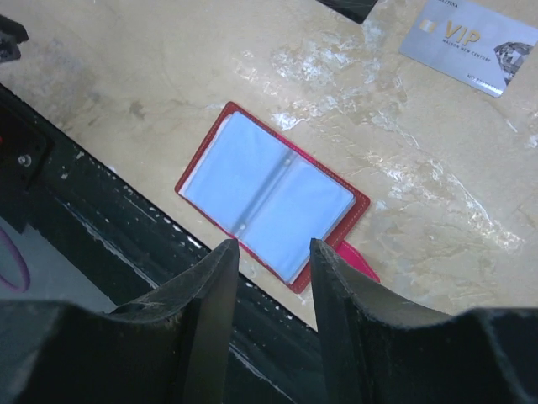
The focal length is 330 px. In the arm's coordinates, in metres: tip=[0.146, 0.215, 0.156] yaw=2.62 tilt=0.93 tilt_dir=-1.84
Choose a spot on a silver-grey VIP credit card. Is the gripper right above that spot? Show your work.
Silver-grey VIP credit card: pixel (464, 39)
Spot straight below the gripper: (324, 229)
Error right in the picture ≈ 0.107 m
Error up in the picture ≈ 0.148 m
Picture right, in the arm's axes = (cos(yaw), sin(yaw)) = (cos(2.62), sin(2.62)) = (-0.867, 0.498)
Picture up, in the arm's axes = (-sin(yaw), cos(yaw)) = (-0.498, -0.867)
Move = error right × picture right + error up × picture up = 0.107 × (-0.867, 0.498) + 0.148 × (-0.498, -0.867) = (-0.166, -0.075) m
Goal = tip + move = (0.146, 0.215) + (-0.166, -0.075) = (-0.020, 0.140) m
Length of the move = √((-0.166)² + (-0.075)²) = 0.182 m
Lined up (within 0.02 m)? 0.182 ≥ 0.02, so no
